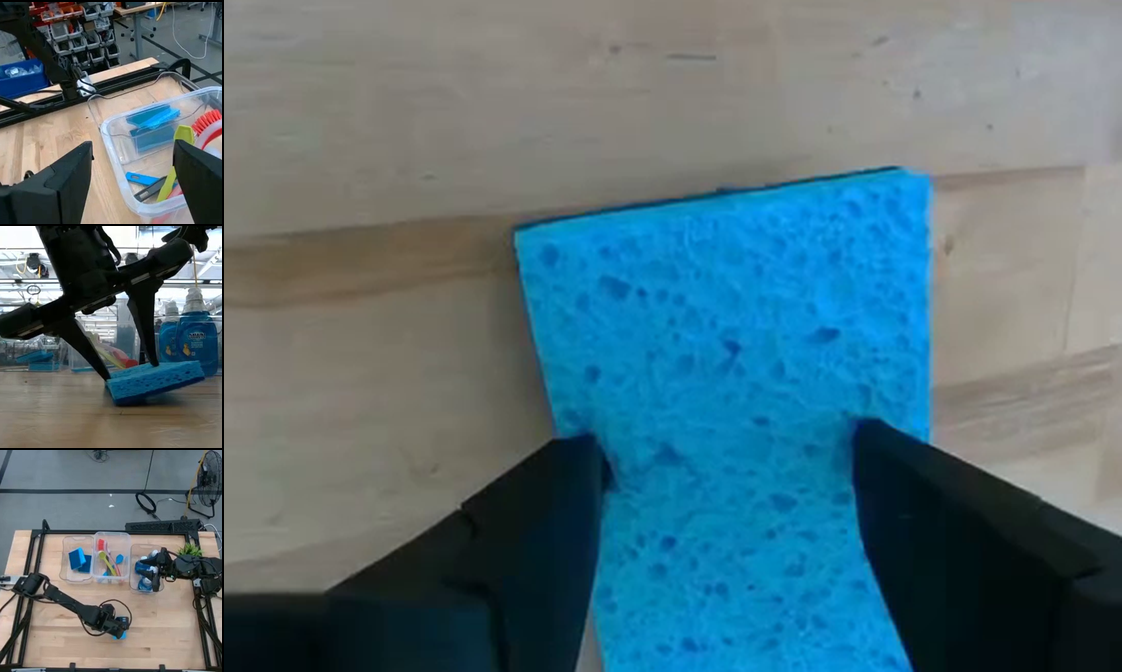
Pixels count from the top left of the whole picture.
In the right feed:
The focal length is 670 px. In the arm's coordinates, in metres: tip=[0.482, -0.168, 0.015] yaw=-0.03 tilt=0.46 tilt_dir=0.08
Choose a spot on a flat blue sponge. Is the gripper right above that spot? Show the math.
Flat blue sponge: pixel (732, 343)
Spot straight below the gripper: (717, 444)
Offset right in the image ≈ -0.001 m
Offset up in the image ≈ 0.018 m
Image right, in the arm's axes = (cos(yaw), sin(yaw)) = (cos(-0.03), sin(-0.03)) = (1.000, -0.030)
Image up, in the arm's axes = (-sin(yaw), cos(yaw)) = (0.030, 1.000)
Move = offset right × image right + offset up × image up = -0.001 × (1.000, -0.030) + 0.018 × (0.030, 1.000) = (0.000, 0.018) m
Goal = tip + move = (0.482, -0.168) + (0.000, 0.018) = (0.482, -0.150) m
Length of the move = √(0.000² + 0.018²) = 0.018 m
Lined up (within 0.02 m)? 0.018 < 0.02, so yes
